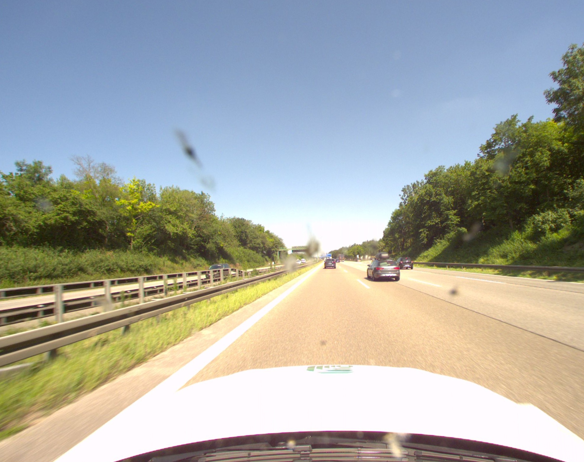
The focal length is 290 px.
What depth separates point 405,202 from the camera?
69.6 meters

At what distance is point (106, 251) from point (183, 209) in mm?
18681

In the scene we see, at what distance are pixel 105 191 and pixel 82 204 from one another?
170 inches

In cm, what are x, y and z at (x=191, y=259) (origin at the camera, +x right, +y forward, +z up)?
(-2025, 6148, -598)

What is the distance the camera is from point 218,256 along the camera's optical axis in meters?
77.9

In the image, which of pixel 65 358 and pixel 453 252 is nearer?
pixel 65 358

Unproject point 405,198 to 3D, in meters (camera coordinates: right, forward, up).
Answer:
(28.68, 69.32, 8.04)

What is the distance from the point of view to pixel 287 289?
45.6 ft

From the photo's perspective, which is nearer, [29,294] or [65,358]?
[65,358]

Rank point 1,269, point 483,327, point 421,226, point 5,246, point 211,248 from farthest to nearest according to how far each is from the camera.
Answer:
point 211,248 > point 421,226 > point 5,246 > point 1,269 > point 483,327

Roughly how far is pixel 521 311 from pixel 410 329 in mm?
3720

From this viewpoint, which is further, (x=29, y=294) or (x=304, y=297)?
(x=304, y=297)

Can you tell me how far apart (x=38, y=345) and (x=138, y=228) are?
5008 cm

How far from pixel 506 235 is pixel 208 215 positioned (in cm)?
5814

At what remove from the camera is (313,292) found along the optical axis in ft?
41.3

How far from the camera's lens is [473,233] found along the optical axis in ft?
145

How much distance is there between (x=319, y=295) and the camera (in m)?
11.4

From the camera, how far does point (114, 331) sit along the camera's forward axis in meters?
5.54

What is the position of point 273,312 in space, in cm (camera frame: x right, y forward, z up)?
(-48, 796, -228)

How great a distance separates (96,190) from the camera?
39744mm

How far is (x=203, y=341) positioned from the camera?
17.5 feet

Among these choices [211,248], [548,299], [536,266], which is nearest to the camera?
[548,299]

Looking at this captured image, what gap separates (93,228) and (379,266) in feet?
128
